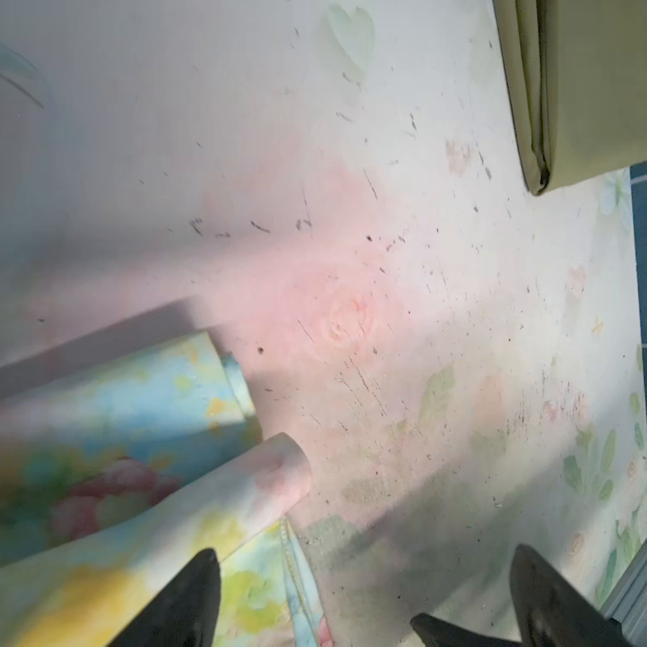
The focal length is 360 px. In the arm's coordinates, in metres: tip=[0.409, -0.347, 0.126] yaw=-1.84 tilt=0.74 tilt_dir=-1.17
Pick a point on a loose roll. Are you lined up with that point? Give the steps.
Loose roll: pixel (273, 476)
Spot straight below the gripper: (259, 473)
Gap right in the picture: about 0.006 m
Gap up in the picture: about -0.003 m
Picture right, in the arm's axes = (cos(yaw), sin(yaw)) = (cos(-1.84), sin(-1.84)) = (-0.266, -0.964)
Picture up, in the arm's axes = (-sin(yaw), cos(yaw)) = (0.964, -0.266)
Move = gap right * picture right + gap up * picture up = 0.006 * (-0.266, -0.964) + (-0.003) * (0.964, -0.266) = (-0.004, -0.005) m
Target = tip + move = (0.409, -0.347) + (-0.004, -0.005) = (0.405, -0.352) m
Distance to move = sqrt((-0.004)^2 + (-0.005)^2) = 0.006 m
Lined up (within 0.02 m)? 0.006 < 0.02, so yes
